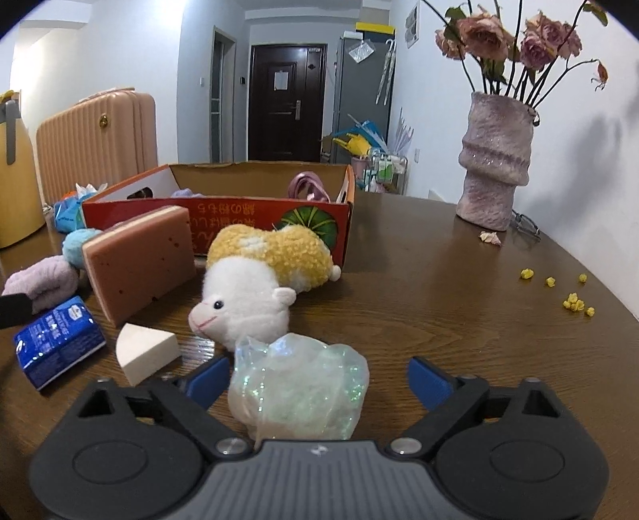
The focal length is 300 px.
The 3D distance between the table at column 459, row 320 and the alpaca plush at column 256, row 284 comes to 7.0 in.
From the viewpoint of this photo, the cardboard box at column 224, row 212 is 10.7 in away.
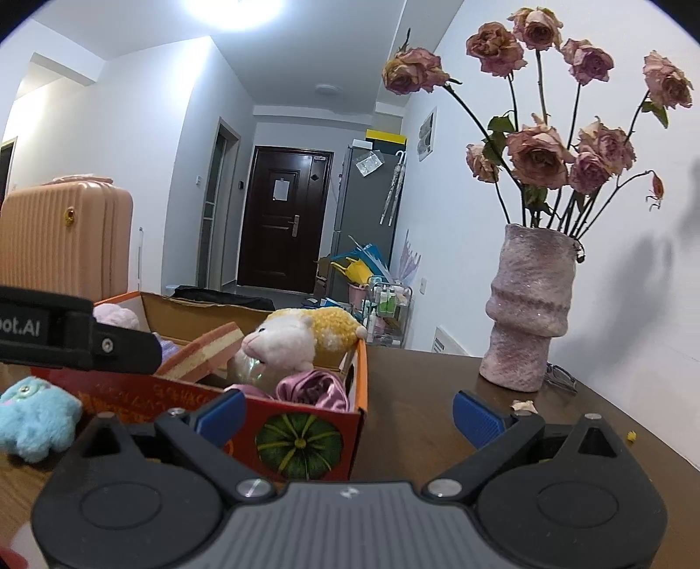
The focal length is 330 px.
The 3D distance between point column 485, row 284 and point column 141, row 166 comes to 112.4 in.
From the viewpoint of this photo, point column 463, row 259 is 50.8 in away.
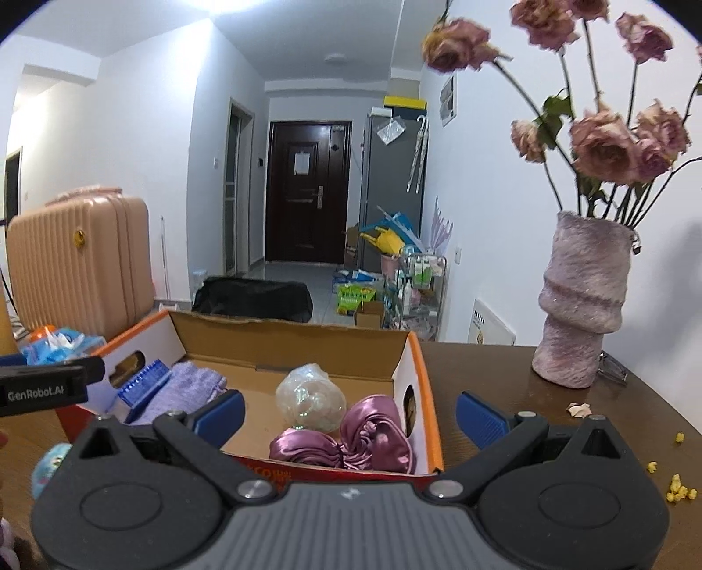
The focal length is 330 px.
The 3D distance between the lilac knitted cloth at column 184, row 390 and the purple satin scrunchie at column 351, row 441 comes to 7.0 in.
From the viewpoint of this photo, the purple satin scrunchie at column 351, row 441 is 8.8 in away.
